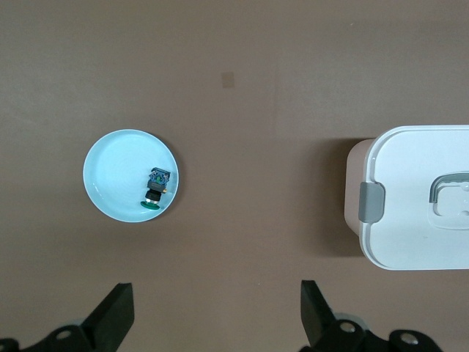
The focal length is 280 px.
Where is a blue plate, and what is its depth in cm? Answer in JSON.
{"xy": [121, 160], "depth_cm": 56.6}
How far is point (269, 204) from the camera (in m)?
0.60
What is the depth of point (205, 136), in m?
0.57
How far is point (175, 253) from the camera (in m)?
0.60
